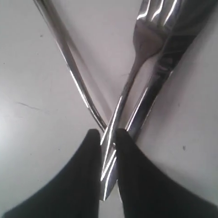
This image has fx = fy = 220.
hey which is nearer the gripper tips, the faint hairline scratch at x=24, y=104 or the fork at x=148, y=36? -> I'd say the fork.
